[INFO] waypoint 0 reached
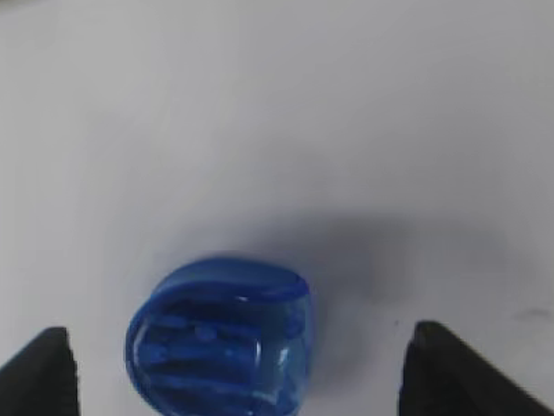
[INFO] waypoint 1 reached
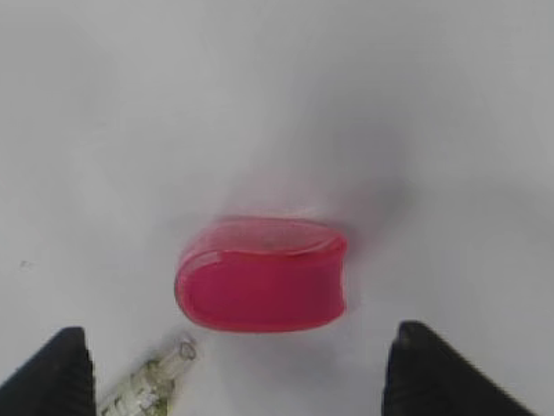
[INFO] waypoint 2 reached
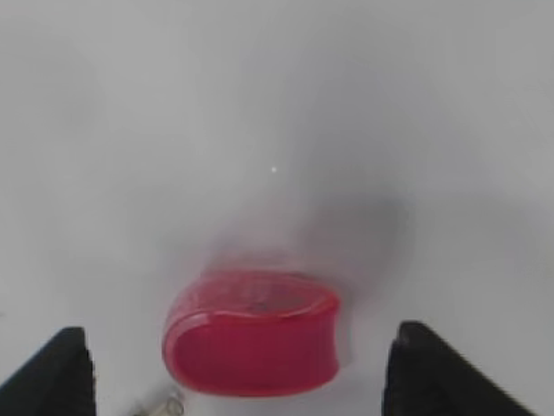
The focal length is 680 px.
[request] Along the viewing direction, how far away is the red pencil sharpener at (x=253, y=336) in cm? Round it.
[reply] Estimated at 14cm.
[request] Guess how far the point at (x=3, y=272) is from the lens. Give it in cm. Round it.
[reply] 18cm or so.
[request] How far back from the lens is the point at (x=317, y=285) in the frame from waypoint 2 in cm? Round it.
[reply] Approximately 17cm.
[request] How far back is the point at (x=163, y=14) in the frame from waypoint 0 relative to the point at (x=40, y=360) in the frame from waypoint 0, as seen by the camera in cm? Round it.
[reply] 5cm farther.
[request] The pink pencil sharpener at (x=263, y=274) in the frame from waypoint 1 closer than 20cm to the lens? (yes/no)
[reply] Yes.
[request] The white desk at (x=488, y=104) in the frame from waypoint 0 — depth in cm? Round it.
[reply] Around 15cm.
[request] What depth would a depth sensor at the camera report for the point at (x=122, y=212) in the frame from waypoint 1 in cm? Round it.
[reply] It's 19cm away.
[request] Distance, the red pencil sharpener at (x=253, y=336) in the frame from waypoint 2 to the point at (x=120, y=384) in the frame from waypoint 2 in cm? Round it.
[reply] It's about 6cm.
